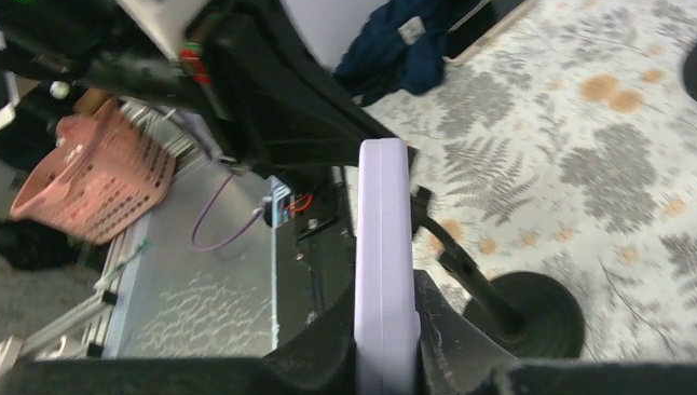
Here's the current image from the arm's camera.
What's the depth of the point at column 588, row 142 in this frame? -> 47.0 centimeters
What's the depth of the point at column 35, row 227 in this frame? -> 227.2 centimeters
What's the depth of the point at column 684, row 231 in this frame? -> 36.4 centimeters
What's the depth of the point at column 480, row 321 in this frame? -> 42.3 centimeters
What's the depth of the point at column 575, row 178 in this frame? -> 45.4 centimeters
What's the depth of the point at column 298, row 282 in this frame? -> 61.2 centimeters
